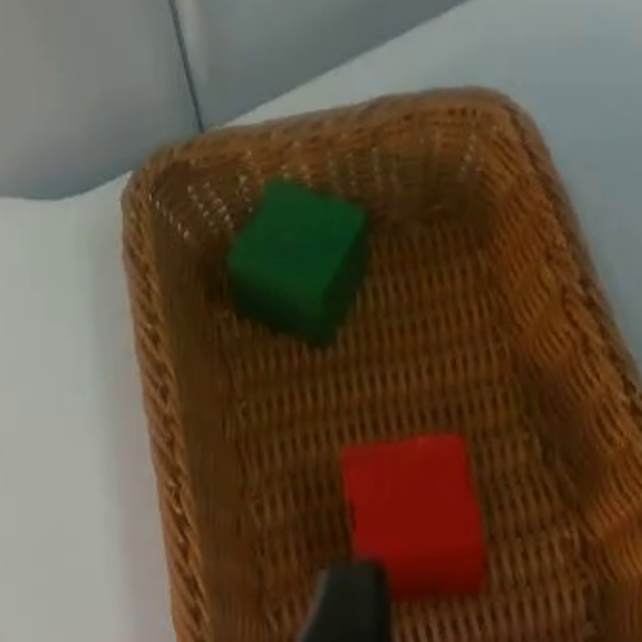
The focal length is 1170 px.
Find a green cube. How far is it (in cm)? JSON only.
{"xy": [298, 263], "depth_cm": 51.5}
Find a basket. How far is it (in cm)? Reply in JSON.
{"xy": [480, 336], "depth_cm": 54.8}
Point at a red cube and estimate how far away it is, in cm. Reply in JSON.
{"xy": [416, 518], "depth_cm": 44.7}
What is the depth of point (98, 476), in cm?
53.7
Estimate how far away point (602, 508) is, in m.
0.477
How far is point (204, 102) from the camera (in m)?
0.668
